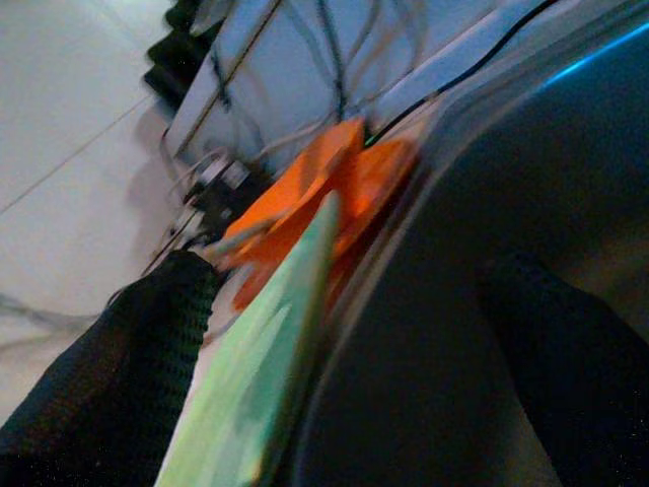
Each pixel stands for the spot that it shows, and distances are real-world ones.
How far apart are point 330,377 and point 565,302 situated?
0.19 metres

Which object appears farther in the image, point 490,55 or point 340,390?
point 490,55

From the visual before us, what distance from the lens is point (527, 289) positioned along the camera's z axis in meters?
0.08

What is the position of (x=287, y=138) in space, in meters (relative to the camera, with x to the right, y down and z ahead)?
(-0.057, -0.159, 0.650)

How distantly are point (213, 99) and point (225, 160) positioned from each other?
4.58 inches

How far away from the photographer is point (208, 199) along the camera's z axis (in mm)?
726

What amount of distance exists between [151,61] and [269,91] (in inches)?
13.02

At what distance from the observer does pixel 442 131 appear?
0.37m

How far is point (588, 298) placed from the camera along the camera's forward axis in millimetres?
73

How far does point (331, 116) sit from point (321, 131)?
3.4cm

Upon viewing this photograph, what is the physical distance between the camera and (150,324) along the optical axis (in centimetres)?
6.9

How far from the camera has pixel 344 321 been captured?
0.27 metres

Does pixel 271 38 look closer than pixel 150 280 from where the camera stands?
No

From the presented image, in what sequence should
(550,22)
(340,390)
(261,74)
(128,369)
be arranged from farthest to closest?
1. (261,74)
2. (550,22)
3. (340,390)
4. (128,369)

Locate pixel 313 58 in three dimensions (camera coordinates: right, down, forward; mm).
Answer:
(-11, -217, 493)

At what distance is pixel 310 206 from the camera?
1.026 ft

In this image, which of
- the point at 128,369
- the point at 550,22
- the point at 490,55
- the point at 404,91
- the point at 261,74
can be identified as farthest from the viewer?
the point at 261,74

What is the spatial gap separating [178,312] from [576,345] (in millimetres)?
70

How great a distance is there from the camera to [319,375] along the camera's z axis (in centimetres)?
24.7

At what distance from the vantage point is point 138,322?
0.221 ft

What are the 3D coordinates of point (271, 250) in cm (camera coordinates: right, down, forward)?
(-4.3, 0.9, 33.5)

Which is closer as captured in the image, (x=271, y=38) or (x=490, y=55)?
(x=490, y=55)
